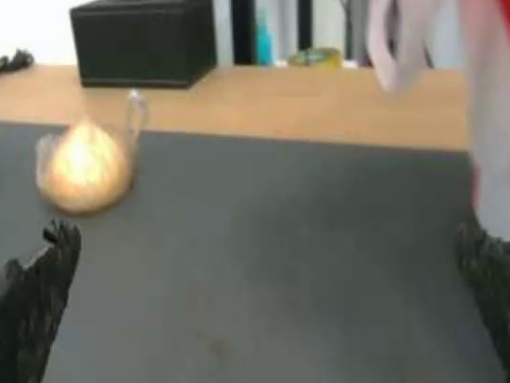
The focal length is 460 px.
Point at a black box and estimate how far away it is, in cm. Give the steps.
Pixel: (144, 38)
Edges: (75, 45), (214, 37)
Size in the image = √((214 − 75)² + (45 − 37)²) = 139 px
Actual size ≈ 22.6 cm
Depth = focal length × actual size ÷ size in the image = 460 × 22.6 ÷ 139 = 74.8 cm
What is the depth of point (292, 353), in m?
0.290
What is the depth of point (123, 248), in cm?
39.5
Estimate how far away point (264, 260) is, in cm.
36.4
